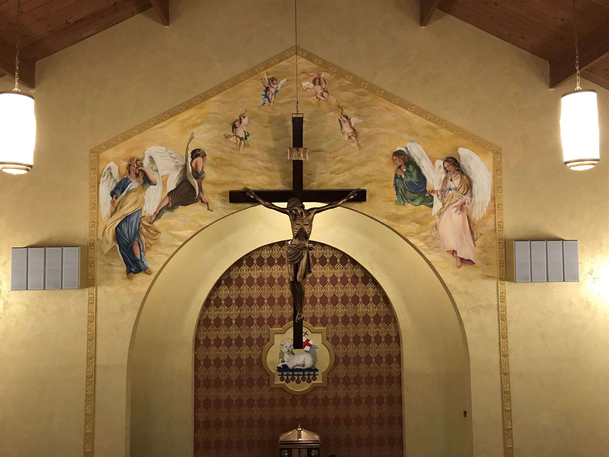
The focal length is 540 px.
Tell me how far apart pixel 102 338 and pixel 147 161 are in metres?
2.35

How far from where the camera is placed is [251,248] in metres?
8.72

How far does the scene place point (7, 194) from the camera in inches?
276

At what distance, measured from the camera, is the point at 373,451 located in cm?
852

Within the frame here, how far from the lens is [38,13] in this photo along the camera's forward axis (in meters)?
6.37

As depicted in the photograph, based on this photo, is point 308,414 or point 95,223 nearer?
point 95,223

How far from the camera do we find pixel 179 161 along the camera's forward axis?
7.05 metres

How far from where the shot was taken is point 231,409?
8539 mm

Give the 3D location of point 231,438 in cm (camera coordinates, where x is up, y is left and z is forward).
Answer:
(-332, 116, 849)

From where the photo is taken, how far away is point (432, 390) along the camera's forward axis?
8484 mm

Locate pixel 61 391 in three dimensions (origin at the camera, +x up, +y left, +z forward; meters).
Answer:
(-2.07, 3.07, 6.79)

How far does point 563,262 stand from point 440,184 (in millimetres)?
1805

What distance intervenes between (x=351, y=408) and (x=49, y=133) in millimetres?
6031

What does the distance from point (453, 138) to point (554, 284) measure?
229cm

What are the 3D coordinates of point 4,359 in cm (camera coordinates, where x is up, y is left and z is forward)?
(-167, 383, 684)

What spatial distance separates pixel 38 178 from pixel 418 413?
21.4 ft

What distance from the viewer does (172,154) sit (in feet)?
23.1

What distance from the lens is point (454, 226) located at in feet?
23.0

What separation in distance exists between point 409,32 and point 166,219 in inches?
162

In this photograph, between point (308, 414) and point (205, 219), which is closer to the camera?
point (205, 219)
